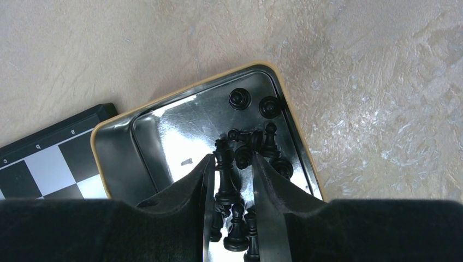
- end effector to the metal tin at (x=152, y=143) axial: 0.03 m
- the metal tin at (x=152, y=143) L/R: left
